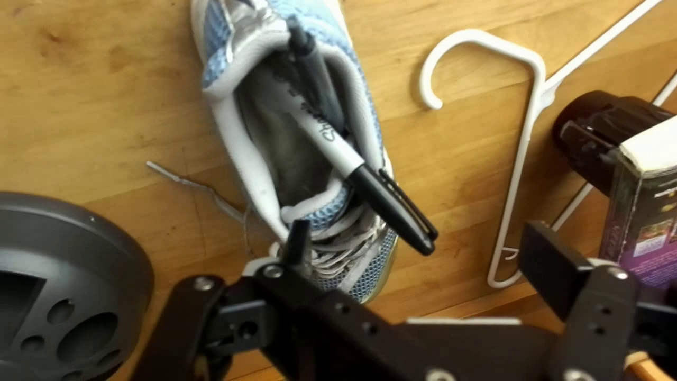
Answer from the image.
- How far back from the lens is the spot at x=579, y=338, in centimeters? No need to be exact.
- about 8 centimeters
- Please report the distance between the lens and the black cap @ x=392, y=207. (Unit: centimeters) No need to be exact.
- about 18 centimeters
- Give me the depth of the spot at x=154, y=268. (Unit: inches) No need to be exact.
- about 13 inches
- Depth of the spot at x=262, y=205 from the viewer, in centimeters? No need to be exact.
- about 19 centimeters
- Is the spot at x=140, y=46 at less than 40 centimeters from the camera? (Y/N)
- Y
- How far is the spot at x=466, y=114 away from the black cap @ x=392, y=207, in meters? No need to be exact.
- about 0.16 meters
